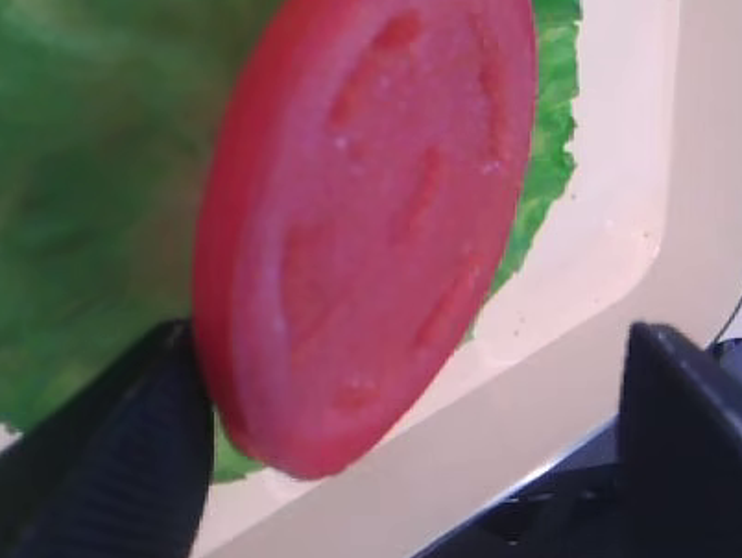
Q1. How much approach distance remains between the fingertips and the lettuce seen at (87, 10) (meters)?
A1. 0.013 m

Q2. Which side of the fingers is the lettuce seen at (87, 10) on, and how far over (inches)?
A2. left: 1.7 in

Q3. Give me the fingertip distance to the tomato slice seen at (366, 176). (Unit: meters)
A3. 0.026 m

